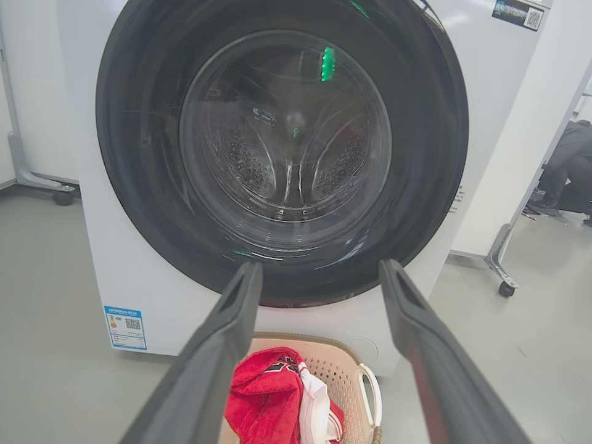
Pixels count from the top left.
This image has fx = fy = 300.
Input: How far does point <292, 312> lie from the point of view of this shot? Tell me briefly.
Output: 0.558 meters, roughly.
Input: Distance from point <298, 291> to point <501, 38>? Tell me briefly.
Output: ~0.448 meters
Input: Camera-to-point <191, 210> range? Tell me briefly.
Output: Point <191, 210> sits about 0.462 meters away.
